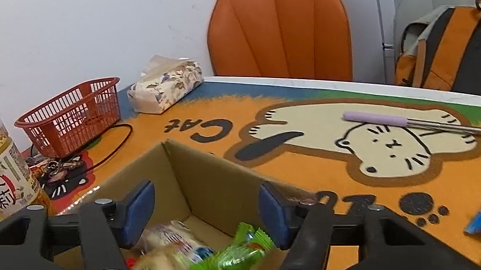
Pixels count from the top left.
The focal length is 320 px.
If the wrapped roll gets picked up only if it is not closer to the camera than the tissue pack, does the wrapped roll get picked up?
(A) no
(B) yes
A
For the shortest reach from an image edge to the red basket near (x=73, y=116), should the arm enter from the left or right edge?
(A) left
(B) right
A
